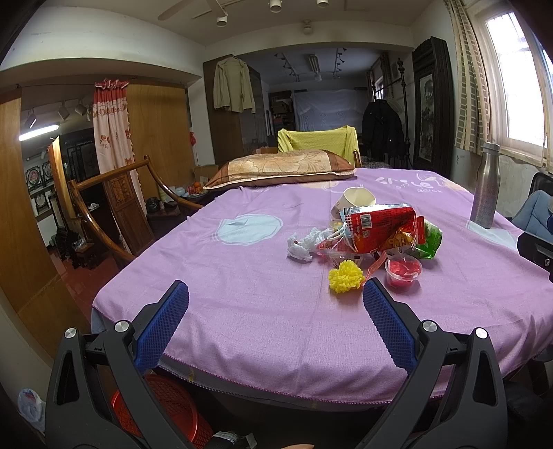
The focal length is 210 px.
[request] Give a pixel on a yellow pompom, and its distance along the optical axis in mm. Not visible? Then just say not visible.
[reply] [346, 276], 269 mm
